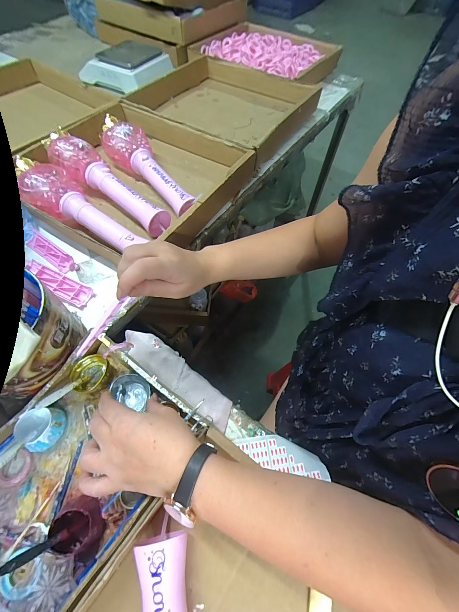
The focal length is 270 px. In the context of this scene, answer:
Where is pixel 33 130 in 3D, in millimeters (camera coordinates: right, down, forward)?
(-480, -428, 653)

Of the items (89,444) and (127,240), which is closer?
(89,444)

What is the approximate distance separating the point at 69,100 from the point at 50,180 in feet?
1.448

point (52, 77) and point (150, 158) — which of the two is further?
point (52, 77)

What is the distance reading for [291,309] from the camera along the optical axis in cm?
122.5

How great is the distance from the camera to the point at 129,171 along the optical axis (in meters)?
0.556

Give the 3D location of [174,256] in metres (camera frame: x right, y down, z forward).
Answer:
(-0.060, -0.054, 0.293)

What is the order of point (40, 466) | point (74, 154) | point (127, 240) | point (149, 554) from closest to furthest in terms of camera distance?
point (149, 554) → point (40, 466) → point (127, 240) → point (74, 154)

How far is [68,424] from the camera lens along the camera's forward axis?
0.327m

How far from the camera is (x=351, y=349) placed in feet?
0.900

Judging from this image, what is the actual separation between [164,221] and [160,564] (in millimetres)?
454

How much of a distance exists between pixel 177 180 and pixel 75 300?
33.5cm

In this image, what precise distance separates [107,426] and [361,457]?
0.267 m

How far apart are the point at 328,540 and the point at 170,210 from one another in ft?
1.687

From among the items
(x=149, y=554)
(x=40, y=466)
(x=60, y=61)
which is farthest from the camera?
(x=60, y=61)

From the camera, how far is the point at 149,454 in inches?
9.33

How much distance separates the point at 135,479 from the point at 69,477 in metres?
0.112

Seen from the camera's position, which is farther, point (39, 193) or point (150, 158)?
point (150, 158)

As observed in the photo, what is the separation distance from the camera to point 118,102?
0.619 meters

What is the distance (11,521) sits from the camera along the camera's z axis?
0.279 m

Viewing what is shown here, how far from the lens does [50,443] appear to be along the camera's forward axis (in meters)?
0.303

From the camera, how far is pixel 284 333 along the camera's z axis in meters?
1.191

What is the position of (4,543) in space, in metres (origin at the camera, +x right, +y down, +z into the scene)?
(-0.227, 0.239, 0.270)
